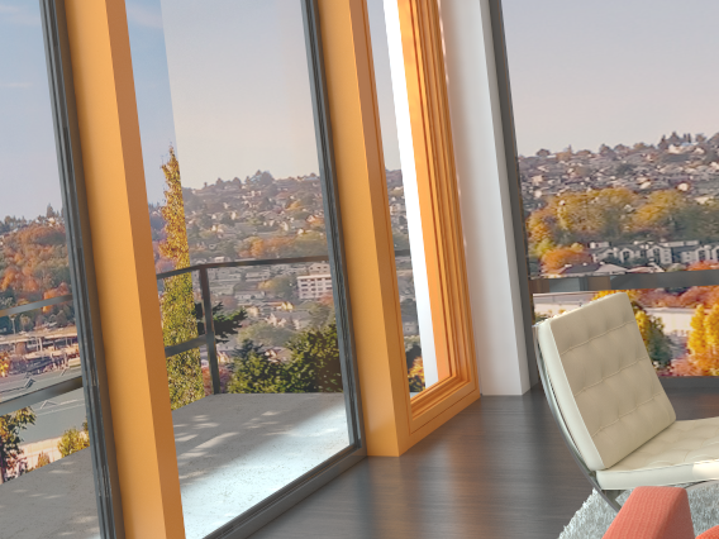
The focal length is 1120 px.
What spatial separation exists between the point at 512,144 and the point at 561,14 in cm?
79

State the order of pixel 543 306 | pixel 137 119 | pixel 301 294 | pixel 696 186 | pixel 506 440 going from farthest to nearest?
pixel 543 306 > pixel 696 186 > pixel 506 440 > pixel 301 294 > pixel 137 119

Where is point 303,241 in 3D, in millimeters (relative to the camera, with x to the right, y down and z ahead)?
(-259, -131, 5140)

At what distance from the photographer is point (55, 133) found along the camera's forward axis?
358cm

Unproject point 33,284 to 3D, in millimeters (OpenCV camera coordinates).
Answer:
(-1018, 47, 3451)

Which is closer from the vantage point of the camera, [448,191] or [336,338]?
[336,338]

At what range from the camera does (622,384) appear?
4017 millimetres

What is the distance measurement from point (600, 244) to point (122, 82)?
3.63 metres

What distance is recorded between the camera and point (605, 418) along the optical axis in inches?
151

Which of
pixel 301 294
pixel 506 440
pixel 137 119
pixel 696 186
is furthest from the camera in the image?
pixel 696 186

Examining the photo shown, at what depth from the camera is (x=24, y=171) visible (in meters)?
3.44

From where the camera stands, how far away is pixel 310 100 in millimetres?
5297

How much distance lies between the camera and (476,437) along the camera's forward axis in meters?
5.72

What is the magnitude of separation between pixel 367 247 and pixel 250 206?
0.88m

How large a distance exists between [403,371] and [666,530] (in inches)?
131

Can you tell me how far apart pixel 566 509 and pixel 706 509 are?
1.74 ft

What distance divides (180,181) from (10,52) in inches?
39.0

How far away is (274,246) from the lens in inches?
192

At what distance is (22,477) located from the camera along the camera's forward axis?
3.37m

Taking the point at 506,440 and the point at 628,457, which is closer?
the point at 628,457

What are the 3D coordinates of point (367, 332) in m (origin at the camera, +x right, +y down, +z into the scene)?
(0.04, 0.30, 5.48)

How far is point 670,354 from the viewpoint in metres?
6.43

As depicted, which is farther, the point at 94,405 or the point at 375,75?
the point at 375,75
